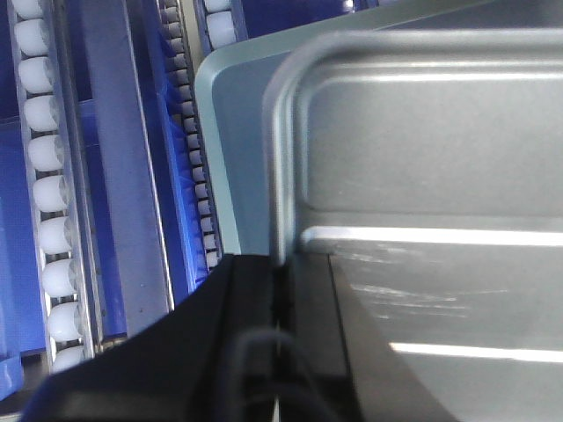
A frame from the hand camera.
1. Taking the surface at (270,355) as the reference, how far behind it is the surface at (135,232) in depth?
approximately 235mm
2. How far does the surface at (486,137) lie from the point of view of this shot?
approximately 117mm
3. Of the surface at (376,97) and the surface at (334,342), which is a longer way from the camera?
the surface at (376,97)
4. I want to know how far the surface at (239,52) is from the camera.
approximately 339mm
